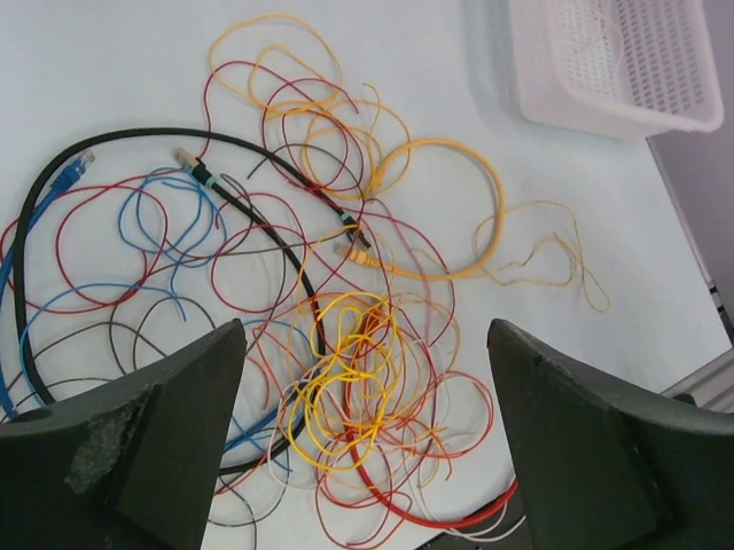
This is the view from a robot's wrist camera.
- Say which is nearer to the lens: the point at <319, 331> or the point at <155, 525>.
- The point at <155, 525>
- Work out how far the point at <530, 455> is from the point at <155, 525>. Measure in millimeters.
- 87mm
- At what distance from the camera does the point at <533, 283> appear, in millimeters?
- 520mm
- Tell me the distance from the camera to the point at <530, 455>. Measure in millimeters.
- 113mm
- I want the one farther from the camera, the point at <498, 198> or the point at <326, 212>.
- The point at <498, 198>
